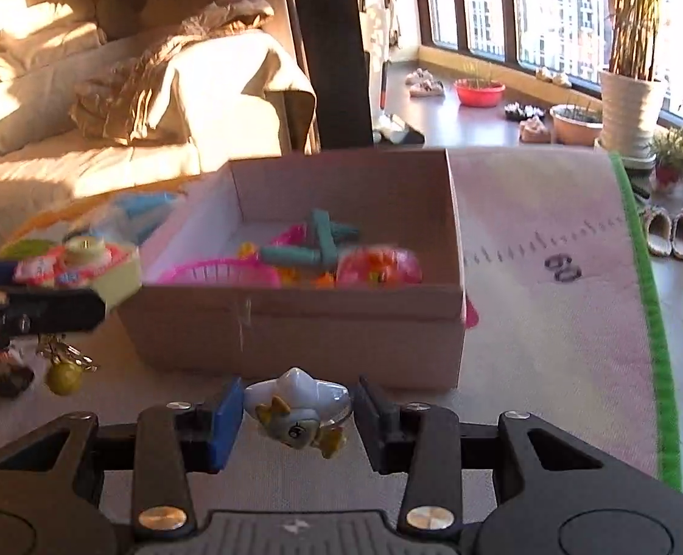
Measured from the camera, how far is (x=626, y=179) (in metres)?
0.381

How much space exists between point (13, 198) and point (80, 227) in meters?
0.820

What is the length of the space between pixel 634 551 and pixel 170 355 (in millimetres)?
266

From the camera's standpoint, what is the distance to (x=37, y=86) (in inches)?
49.24

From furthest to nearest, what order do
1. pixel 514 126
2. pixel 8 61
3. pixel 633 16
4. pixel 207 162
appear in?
pixel 514 126
pixel 633 16
pixel 8 61
pixel 207 162

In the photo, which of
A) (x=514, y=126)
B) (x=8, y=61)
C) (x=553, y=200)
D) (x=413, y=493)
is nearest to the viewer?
(x=413, y=493)

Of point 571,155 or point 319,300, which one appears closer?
point 319,300

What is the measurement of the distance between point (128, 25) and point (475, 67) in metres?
2.549

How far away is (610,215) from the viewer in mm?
346

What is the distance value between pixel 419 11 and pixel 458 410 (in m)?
4.245

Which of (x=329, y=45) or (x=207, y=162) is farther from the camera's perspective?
(x=329, y=45)

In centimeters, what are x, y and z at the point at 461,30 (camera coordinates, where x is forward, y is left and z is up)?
(323.9, -102.1, 200.6)

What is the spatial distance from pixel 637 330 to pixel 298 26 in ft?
4.240

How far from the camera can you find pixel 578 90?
2192mm

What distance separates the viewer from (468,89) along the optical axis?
258.2 cm

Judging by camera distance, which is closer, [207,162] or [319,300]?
[319,300]

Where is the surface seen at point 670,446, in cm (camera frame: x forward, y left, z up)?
(17.3, -16.9, -8.4)

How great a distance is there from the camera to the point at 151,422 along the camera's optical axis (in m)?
0.083

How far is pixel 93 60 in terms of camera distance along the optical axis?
4.215 feet

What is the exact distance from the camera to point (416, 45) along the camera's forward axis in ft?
12.390

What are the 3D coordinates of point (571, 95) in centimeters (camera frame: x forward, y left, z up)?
(219.4, -132.6, 101.8)

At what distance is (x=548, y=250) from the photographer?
333 mm

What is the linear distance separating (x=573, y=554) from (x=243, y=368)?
0.754ft
